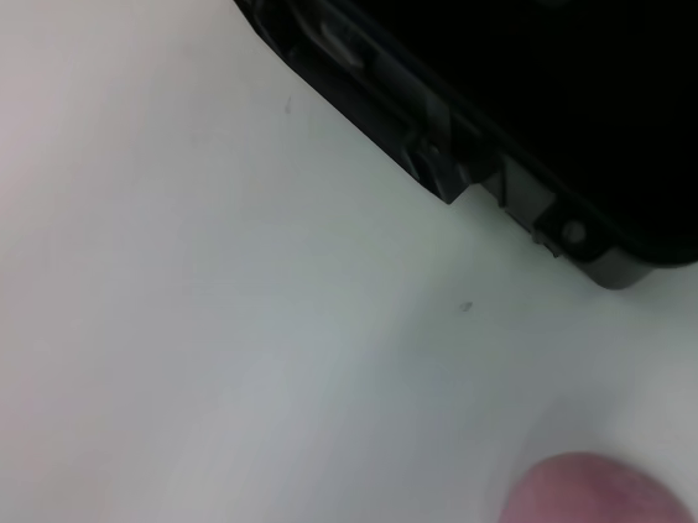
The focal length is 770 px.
**Which is the more distant of the spot at pixel 319,506 and the spot at pixel 614,251?**
The spot at pixel 319,506 is the more distant one.

**How far does the spot at pixel 233,519 lie from the point of view of this shot?**
It's 312 millimetres away.

**Let me check the distance from the spot at pixel 142,30 to the spot at pixel 319,506.**
About 230 millimetres, straight-line.

**How far is the spot at pixel 456,181 from the spot at pixel 233,519?**
Best guess: 162 millimetres.

**Estimate, in the real 3D scene, the distance from the spot at pixel 614,251 to the spot at pixel 163,508.**
Roughly 211 millimetres.

**Please verify whether the lens is less than 200 millimetres from the spot at pixel 142,30.**
no

